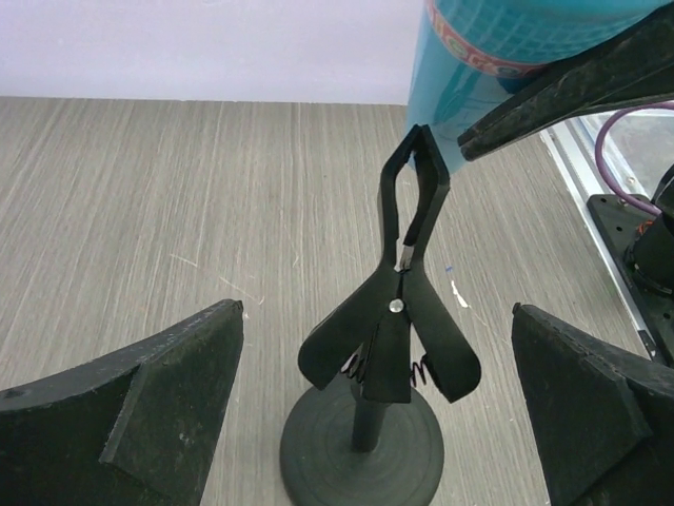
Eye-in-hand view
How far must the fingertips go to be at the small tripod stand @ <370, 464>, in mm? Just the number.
182

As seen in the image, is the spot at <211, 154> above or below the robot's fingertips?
above

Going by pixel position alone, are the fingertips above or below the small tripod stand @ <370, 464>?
above

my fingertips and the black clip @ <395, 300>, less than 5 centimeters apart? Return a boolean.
true

